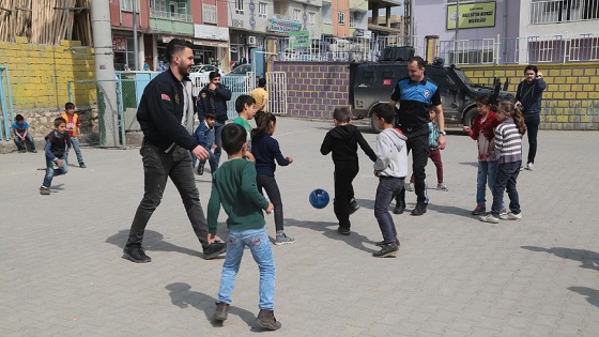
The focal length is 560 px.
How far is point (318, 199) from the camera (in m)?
6.301
